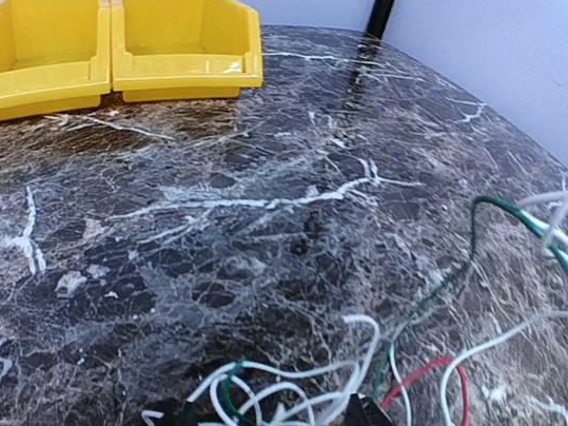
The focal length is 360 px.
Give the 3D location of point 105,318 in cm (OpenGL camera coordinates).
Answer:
(-7.8, -4.6, -14.1)

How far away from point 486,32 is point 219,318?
0.670 meters

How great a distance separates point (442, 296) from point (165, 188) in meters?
0.177

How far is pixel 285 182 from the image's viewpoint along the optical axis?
238 millimetres

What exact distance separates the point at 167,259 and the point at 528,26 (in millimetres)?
661

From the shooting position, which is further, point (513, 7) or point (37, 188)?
point (513, 7)

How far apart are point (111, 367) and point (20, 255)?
8.1 cm

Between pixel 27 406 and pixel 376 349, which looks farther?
pixel 376 349

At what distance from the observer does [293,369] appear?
14.6cm

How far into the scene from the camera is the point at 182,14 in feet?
1.179

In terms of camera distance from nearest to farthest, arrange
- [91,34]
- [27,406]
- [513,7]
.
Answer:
[27,406], [91,34], [513,7]

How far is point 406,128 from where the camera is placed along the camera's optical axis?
1.146 ft

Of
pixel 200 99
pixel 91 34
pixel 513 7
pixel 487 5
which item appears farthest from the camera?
pixel 487 5

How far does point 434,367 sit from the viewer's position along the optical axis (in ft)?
0.523

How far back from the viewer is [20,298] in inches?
5.29

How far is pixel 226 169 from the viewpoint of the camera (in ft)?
0.771

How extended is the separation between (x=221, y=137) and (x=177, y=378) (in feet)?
0.584

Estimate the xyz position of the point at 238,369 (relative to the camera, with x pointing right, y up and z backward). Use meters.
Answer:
(-0.018, -0.065, -0.140)

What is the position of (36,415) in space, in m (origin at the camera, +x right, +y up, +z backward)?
(-0.095, -0.078, -0.101)

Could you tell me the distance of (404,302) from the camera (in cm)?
18.7

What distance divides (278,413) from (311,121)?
0.240 metres

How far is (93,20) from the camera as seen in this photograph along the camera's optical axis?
31.5cm
